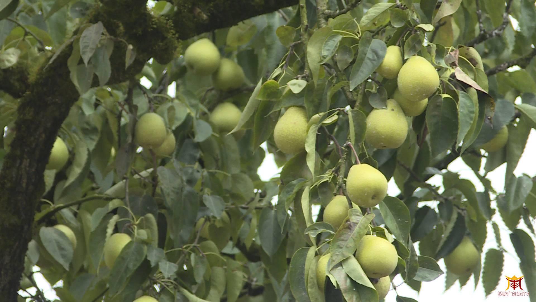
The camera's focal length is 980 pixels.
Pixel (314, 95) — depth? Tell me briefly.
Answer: The range from the camera to pixel (314, 95) is 151 centimetres.
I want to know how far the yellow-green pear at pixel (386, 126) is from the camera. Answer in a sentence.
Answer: Relative to the camera, the yellow-green pear at pixel (386, 126) sits at a depth of 146 centimetres.
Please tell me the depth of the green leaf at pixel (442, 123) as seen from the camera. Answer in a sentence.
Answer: From the lens, the green leaf at pixel (442, 123) is about 151 centimetres away.
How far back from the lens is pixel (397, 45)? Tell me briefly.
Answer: Pixel (397, 45) sits 154 centimetres from the camera.
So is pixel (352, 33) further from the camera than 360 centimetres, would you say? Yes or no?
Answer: no
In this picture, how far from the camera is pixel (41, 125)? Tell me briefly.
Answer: The distance from the camera to pixel (41, 125) is 191 centimetres.
